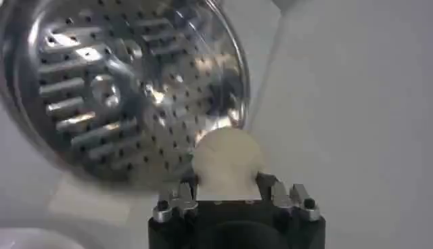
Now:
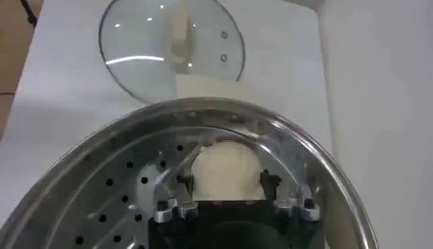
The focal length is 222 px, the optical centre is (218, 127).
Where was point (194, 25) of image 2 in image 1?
out of view
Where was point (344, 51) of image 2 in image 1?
[288, 44]
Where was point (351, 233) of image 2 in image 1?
[238, 97]
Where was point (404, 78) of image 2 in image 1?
[311, 64]
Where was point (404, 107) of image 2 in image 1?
[304, 81]
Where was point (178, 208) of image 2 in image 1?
on the gripper
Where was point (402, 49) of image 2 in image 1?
[317, 46]
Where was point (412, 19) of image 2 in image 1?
[328, 30]
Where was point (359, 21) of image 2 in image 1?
[304, 26]
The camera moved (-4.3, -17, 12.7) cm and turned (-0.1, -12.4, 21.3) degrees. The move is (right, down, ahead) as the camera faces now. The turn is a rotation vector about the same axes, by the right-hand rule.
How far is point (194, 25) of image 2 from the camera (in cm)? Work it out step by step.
Match in image 1: out of view, so can't triangulate
Depth ≈ 47.2 cm
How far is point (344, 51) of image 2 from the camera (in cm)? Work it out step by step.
Match in image 1: (288, 44)
Lens distortion: small
Corrected for the turn = (288, 44) rotated by (0.1, 12.4, -21.3) degrees = (305, 6)
Parallax in y = 6 − 51 = -45 px
Pixels from centre = 6 − 127 = -121 px
Depth = (focal length × move down − pixels from centre × move ahead) ÷ parallax = (222 × (-17) − (-121) × 12.7) ÷ (-45) = (-3774 − (-1536.7)) ÷ (-45) = -2237.3 ÷ (-45) = 49.7 cm
